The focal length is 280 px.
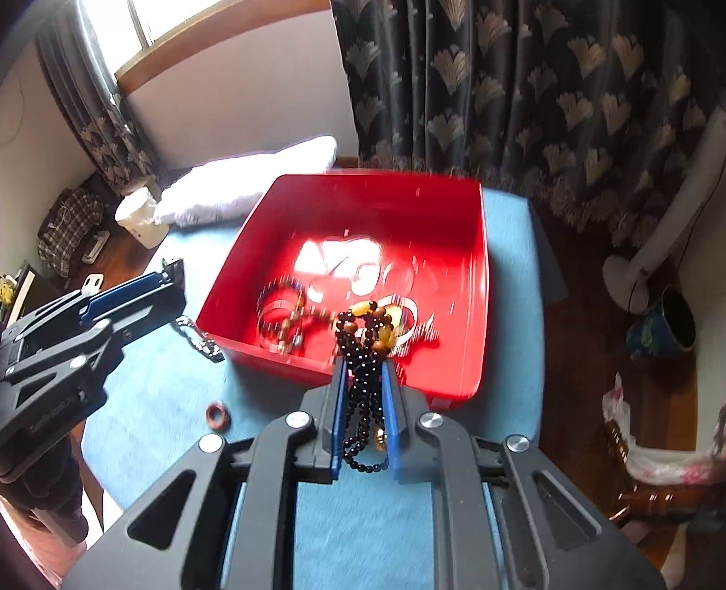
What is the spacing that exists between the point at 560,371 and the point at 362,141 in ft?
3.232

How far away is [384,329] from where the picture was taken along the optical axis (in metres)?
0.124

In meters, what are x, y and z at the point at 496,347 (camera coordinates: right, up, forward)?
(0.129, -0.051, 0.251)

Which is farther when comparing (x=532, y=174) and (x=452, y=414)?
(x=532, y=174)

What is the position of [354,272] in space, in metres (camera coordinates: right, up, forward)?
(-0.010, 0.025, 0.317)

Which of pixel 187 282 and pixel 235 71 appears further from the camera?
pixel 235 71

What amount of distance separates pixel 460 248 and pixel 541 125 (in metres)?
0.711

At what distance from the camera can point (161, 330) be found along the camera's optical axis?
31.1 cm

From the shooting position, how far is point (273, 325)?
11.45 inches

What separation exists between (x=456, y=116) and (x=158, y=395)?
2.944 feet

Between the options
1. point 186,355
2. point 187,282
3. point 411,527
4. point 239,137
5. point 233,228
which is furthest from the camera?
point 239,137

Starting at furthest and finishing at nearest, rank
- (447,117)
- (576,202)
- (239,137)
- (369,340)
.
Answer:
1. (239,137)
2. (576,202)
3. (447,117)
4. (369,340)

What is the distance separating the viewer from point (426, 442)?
0.073 meters

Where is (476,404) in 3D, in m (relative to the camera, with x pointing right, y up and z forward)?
(0.103, -0.099, 0.228)

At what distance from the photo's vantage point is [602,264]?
0.836 meters

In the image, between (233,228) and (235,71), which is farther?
(235,71)

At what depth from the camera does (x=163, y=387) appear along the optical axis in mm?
270

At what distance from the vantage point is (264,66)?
74.9cm

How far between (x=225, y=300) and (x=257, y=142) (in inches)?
44.40

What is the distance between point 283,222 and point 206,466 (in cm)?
34.2

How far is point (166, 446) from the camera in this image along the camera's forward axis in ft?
0.760

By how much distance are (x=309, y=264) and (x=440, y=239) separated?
159 millimetres

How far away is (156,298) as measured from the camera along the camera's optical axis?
0.364 feet
